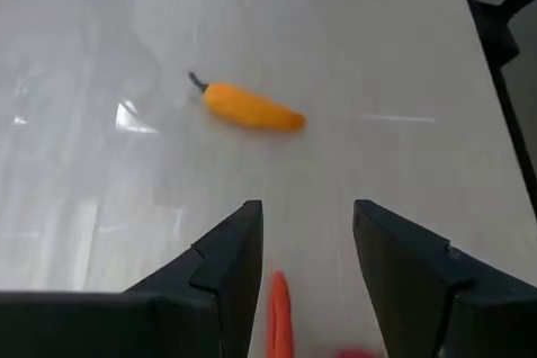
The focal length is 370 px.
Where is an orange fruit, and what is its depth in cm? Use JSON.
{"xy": [251, 107], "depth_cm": 18.8}
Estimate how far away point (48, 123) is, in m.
0.174
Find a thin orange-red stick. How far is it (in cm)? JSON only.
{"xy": [279, 312], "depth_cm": 15.6}
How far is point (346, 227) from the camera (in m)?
0.185
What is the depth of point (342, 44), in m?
0.235
